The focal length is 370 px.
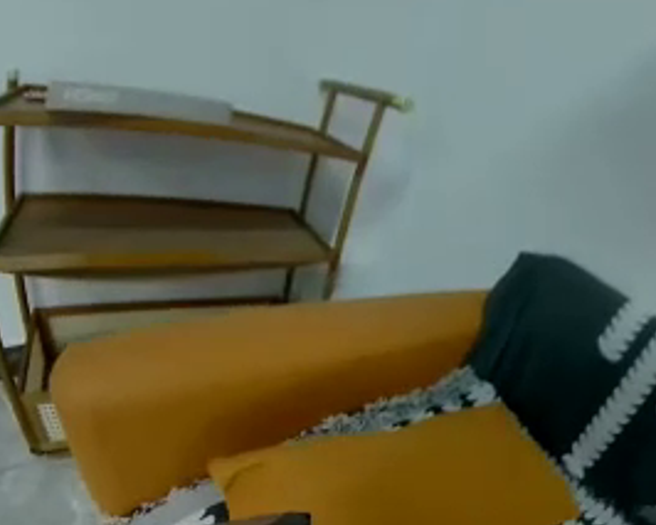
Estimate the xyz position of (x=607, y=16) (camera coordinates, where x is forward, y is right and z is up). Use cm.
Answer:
(49.6, 43.6, 46.9)

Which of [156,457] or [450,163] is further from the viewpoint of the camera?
[450,163]

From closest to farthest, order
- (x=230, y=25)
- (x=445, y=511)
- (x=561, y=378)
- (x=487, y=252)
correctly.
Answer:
1. (x=445, y=511)
2. (x=561, y=378)
3. (x=487, y=252)
4. (x=230, y=25)

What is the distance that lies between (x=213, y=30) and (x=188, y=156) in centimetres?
28.9

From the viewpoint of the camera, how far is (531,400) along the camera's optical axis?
520mm

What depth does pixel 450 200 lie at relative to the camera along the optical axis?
807 mm

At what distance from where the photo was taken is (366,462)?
36.7 centimetres

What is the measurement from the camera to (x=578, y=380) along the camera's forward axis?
0.46m

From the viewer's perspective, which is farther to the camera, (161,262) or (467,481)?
(161,262)

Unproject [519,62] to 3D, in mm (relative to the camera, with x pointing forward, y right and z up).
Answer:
(655, 341, 415)

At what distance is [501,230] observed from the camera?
691 mm

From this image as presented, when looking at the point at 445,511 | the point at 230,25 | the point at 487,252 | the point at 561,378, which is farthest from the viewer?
the point at 230,25

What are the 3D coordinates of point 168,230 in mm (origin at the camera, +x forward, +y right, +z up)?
(873, -348, 73)

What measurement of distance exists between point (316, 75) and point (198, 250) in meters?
0.51

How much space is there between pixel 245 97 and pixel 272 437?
80.4 cm

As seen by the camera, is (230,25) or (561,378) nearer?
(561,378)

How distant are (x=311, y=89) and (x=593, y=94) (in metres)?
0.68

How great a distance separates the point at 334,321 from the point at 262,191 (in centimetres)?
66.0

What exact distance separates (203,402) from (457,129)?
0.71 m

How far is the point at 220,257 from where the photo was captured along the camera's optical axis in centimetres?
83.2

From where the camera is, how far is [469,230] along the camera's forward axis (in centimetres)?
76.1

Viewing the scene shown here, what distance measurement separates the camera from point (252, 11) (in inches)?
33.65

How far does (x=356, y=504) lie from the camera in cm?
32.5
